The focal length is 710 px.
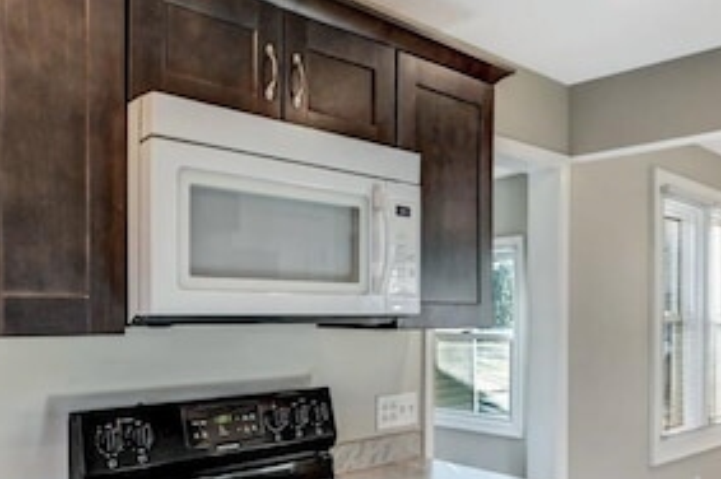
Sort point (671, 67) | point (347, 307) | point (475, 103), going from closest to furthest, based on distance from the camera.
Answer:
point (347, 307)
point (475, 103)
point (671, 67)

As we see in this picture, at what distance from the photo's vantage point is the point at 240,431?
1.86 metres

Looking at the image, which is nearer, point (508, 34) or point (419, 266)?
point (419, 266)

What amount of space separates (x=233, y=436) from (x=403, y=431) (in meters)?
0.80

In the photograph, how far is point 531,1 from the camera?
244cm

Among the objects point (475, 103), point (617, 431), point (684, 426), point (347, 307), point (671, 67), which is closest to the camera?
point (347, 307)

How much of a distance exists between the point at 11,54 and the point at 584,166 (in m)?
2.73

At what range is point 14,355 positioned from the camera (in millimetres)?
1553

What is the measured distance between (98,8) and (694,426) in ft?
13.7

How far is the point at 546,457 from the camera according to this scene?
10.7 ft

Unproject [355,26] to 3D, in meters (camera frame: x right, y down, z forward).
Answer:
(-0.03, -0.54, 1.98)

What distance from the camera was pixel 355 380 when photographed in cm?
233

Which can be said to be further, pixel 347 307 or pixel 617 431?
pixel 617 431

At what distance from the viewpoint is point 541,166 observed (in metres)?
3.34

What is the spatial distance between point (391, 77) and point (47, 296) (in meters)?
1.14

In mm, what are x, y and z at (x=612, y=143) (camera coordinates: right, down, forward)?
(1045, -375, 3216)

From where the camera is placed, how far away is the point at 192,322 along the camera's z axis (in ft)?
4.96

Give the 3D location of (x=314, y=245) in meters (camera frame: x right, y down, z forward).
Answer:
(-0.12, 0.02, 1.74)

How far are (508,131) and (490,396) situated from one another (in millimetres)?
1720

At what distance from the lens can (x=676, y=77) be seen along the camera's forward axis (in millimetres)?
3041

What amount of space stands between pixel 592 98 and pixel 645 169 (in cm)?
89

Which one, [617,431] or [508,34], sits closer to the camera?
[508,34]

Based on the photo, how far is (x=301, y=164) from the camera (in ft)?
5.58
